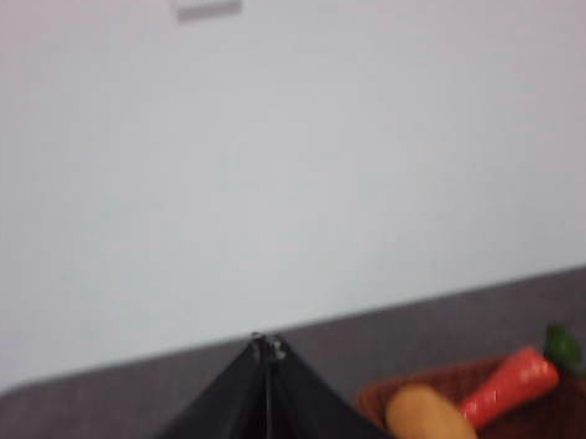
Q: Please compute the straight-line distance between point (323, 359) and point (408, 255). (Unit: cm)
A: Somewhere around 22.0 cm.
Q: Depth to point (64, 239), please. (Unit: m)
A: 0.732 m from the camera.
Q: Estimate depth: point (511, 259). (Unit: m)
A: Point (511, 259) sits about 0.889 m away.
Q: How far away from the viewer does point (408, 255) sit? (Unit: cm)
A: The depth is 84.6 cm.
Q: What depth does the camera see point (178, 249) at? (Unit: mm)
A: 767 mm.
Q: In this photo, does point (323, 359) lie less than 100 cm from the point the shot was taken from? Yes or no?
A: yes
